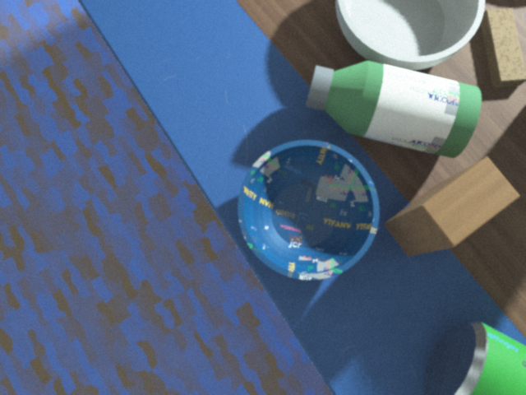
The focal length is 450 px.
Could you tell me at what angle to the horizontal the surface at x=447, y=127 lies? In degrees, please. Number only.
38
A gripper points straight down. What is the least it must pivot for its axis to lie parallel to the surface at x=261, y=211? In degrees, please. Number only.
46
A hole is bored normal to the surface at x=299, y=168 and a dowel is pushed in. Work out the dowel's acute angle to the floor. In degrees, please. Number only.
43
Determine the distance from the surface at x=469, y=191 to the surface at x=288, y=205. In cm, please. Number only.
12.6
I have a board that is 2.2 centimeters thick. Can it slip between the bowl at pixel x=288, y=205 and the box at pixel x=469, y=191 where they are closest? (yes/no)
no
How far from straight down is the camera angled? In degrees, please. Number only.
11
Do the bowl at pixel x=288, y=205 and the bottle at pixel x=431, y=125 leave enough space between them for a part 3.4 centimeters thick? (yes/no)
no
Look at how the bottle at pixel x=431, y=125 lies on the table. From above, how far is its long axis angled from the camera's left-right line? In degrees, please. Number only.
14
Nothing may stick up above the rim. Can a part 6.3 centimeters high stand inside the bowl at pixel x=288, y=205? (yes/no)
no
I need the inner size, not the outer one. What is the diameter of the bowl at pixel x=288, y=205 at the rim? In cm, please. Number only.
8.8
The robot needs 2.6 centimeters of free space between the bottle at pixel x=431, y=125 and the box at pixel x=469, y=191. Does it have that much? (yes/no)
no
